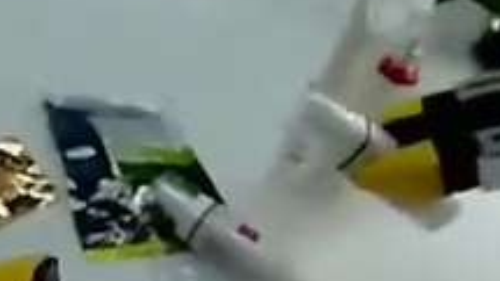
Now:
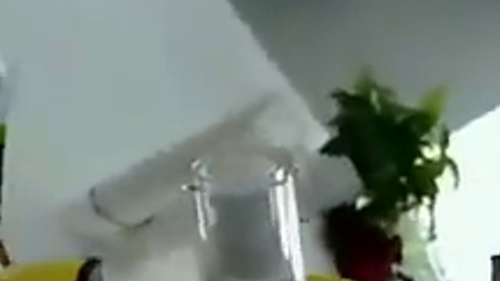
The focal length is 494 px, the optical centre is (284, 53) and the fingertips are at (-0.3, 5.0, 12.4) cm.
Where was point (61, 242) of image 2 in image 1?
[283, 199]
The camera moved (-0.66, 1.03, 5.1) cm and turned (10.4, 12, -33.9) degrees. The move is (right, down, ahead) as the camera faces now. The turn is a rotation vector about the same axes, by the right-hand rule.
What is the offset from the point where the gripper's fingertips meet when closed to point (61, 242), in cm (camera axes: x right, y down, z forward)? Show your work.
Same point in image 1: (283, 199)
Lens distortion: too large to triangulate
Depth ≈ 29.7 cm
Right of the camera ≈ -15.4 cm
Down from the camera ≈ 13.1 cm
Offset = (right, down, depth) − fingertips = (-15.4, 13.1, 29.7) − (-0.3, 5.0, 12.4) = (-15.1, 8.1, 17.3) cm
If I closed now, would that point be between the fingertips? no
